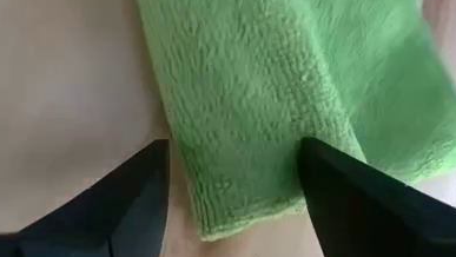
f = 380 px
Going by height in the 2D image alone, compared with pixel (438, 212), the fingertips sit higher.
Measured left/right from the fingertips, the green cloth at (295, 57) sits 17 mm to the right.
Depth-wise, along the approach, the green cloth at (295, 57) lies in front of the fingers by 15 mm.
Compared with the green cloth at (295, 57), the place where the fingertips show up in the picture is lower.
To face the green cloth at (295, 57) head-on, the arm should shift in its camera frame up.
